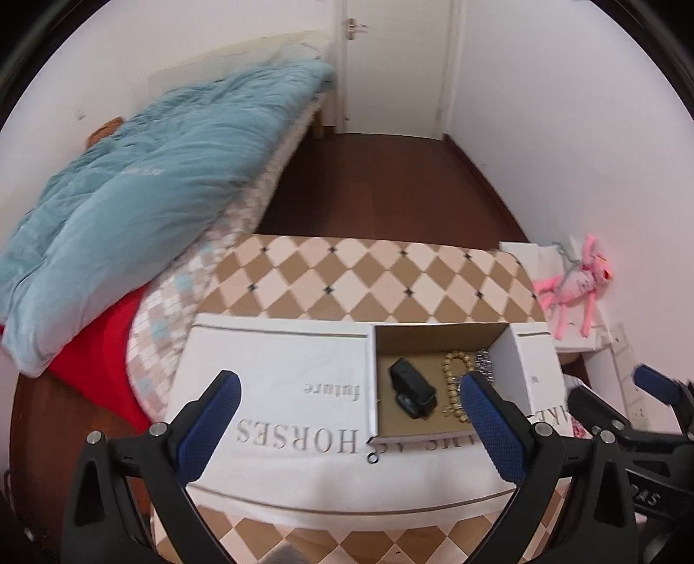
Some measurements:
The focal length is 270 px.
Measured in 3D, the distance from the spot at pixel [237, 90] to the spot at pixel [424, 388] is 67.2in.
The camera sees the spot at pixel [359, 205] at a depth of 51.1in.
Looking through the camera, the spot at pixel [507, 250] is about 32.3in away.
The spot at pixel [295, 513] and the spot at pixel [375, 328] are 9.1in apart.
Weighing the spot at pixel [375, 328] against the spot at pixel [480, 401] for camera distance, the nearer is the spot at pixel [480, 401].
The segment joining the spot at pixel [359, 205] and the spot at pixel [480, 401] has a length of 51.4in.
